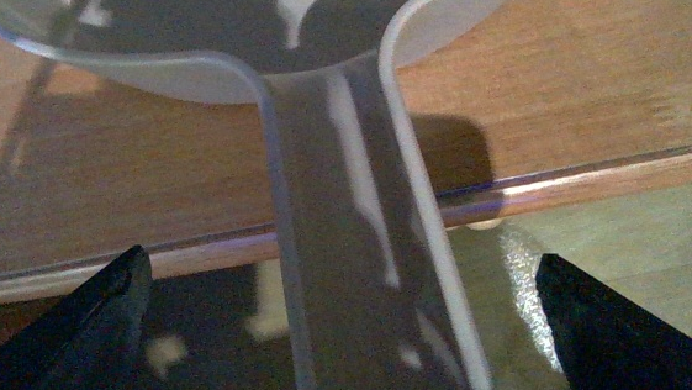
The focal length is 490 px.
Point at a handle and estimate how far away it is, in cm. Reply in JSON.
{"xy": [391, 370], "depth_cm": 8.6}
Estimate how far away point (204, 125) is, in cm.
17.8
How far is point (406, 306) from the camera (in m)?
0.088
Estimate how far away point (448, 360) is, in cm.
7.8
